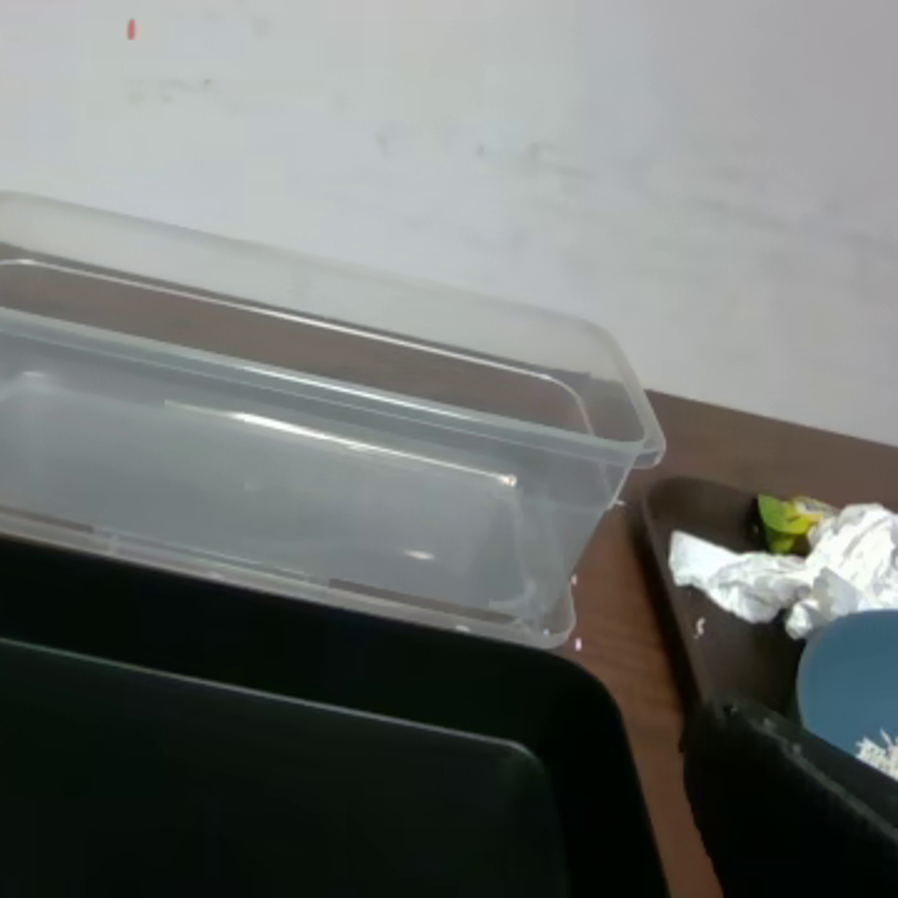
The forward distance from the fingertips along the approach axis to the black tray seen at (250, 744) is 13.6 cm.
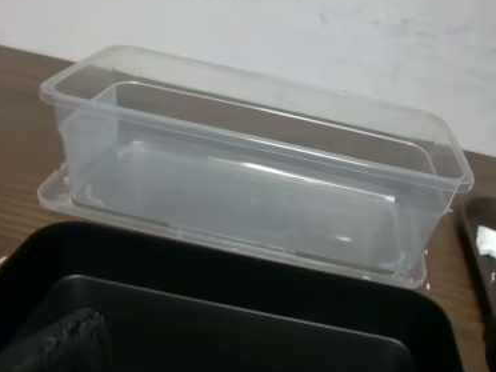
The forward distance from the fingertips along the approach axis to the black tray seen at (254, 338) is 13.7 cm.
